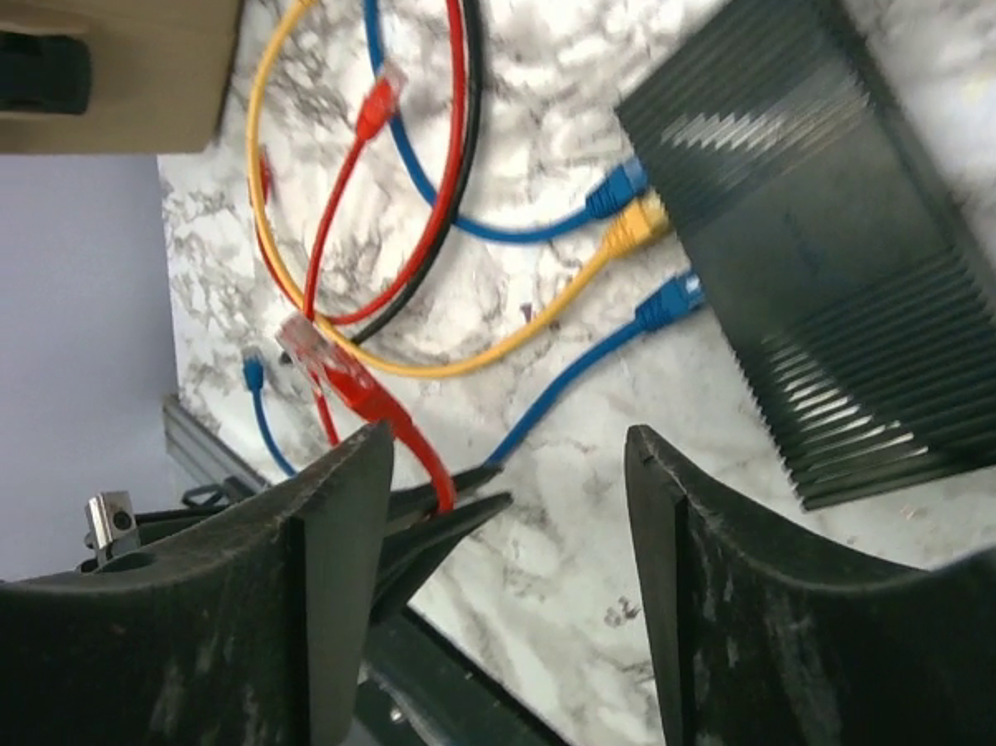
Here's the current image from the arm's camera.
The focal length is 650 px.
(1) Is the yellow plug at (641, 222) still farther away than 6 cm along the line the tool tip is pointing?
Solution: yes
(2) To get my fingers lined up with the black ribbed box at (895, 371), which way and how far do I move sideways? Answer in cm.
Solution: right: 9.7 cm
(3) In the direction the gripper is pointing, how far off is the black ribbed box at (895, 371)? Answer in cm.
Solution: 2.0 cm
(4) gripper has to go left to reach the yellow plug at (641, 222)?
Solution: no
